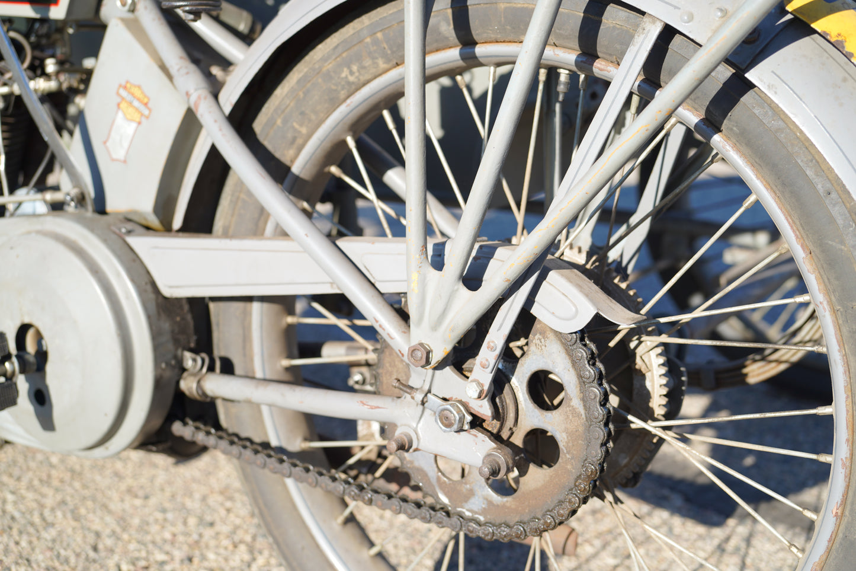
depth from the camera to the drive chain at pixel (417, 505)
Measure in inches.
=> 47.5
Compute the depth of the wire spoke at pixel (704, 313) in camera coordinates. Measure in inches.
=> 42.9
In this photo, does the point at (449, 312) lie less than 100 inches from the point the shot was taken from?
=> Yes
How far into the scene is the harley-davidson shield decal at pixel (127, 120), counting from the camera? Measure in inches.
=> 51.5
